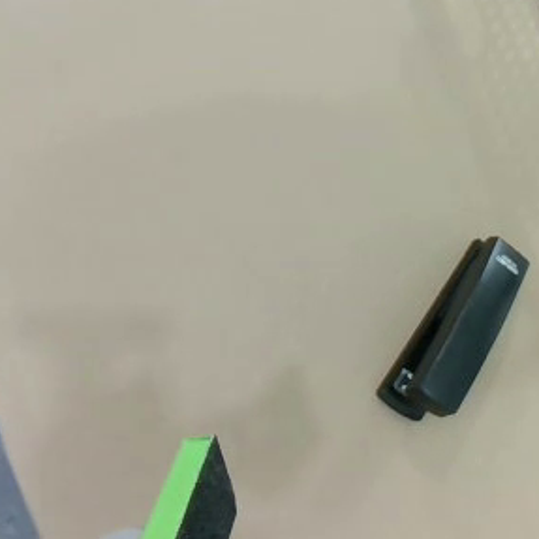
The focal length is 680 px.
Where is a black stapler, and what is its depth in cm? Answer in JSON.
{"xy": [429, 380], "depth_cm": 36.4}
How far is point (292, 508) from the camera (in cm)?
38.4
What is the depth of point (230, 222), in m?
0.40
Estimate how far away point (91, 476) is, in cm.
35.8
